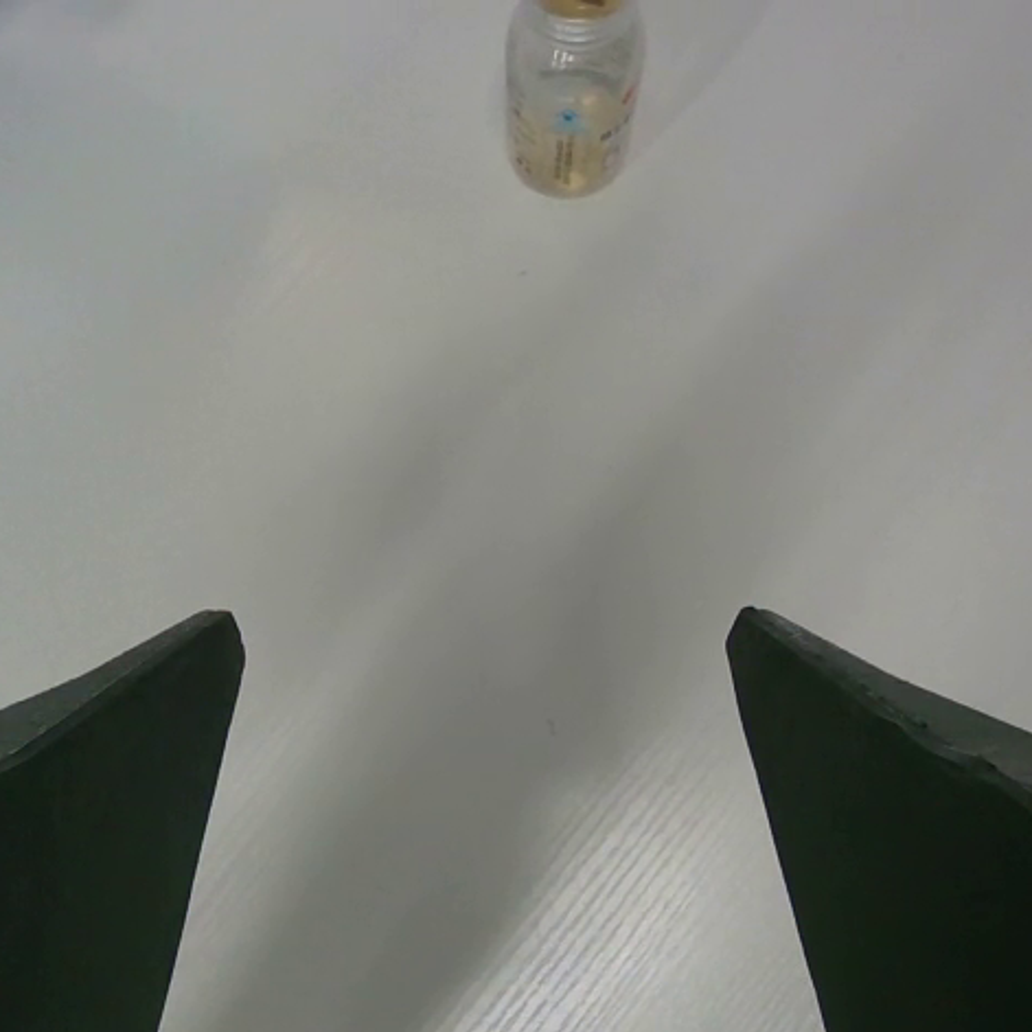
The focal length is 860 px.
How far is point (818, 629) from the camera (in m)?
0.321
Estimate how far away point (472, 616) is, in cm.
32.8
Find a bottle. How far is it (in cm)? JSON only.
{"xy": [575, 60], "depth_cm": 29.0}
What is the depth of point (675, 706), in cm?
31.8
